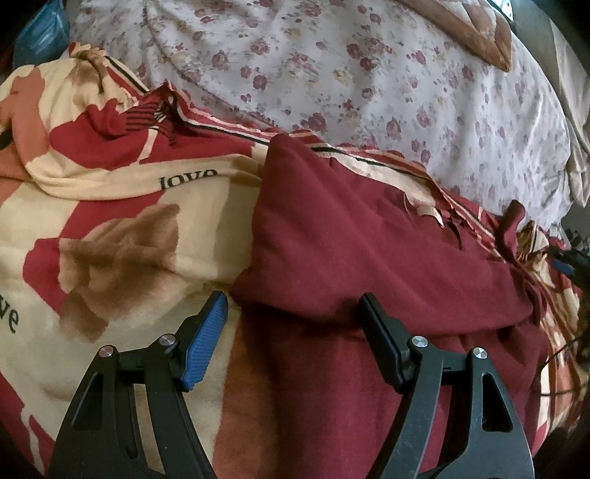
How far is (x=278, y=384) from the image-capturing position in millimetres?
94

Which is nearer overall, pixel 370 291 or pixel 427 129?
pixel 370 291

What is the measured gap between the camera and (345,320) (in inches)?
4.35

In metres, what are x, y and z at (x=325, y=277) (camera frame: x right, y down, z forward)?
(0.017, 0.019, 0.117)

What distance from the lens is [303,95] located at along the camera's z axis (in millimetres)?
251

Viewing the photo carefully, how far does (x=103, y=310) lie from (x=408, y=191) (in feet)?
1.14

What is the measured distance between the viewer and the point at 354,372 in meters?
0.10

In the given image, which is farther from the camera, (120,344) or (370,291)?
(370,291)

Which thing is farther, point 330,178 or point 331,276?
point 330,178

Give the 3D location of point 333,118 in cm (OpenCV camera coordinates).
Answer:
(5.4, -16.2, 26.4)

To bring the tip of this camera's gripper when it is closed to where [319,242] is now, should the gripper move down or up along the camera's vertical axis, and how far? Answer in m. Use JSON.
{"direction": "up", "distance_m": 0.034}

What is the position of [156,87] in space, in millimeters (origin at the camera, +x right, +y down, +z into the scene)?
(-192, -218, 224)

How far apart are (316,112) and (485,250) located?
327mm

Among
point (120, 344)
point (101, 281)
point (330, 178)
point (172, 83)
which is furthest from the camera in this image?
point (172, 83)

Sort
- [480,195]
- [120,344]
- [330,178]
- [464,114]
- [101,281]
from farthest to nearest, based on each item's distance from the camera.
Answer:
[480,195] → [464,114] → [330,178] → [101,281] → [120,344]

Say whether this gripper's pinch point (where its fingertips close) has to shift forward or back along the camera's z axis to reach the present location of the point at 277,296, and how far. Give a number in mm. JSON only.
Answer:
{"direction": "back", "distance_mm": 23}

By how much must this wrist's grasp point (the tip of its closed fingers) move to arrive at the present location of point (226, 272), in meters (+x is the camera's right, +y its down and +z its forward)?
(-0.039, -0.016, 0.001)

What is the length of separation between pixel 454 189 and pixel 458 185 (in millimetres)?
11

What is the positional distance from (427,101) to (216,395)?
0.41 meters

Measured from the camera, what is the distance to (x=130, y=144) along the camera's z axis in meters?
0.18

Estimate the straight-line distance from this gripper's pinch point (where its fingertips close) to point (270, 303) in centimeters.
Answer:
2.5

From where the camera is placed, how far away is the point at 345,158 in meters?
0.26

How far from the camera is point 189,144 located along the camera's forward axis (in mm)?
220

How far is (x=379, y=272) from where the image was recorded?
0.437 feet

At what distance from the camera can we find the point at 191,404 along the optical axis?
0.08m

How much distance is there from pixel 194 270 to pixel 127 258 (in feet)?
0.15

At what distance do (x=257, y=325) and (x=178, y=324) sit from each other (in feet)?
0.14
